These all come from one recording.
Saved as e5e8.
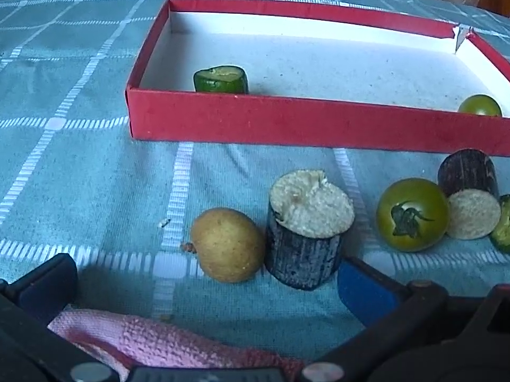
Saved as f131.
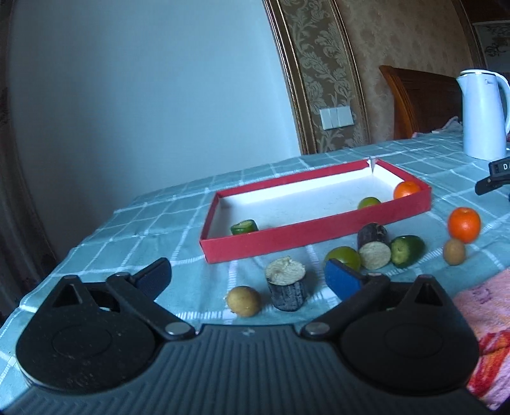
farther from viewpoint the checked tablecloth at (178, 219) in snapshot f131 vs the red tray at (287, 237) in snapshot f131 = The checked tablecloth
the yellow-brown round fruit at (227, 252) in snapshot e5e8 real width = 2.8 cm
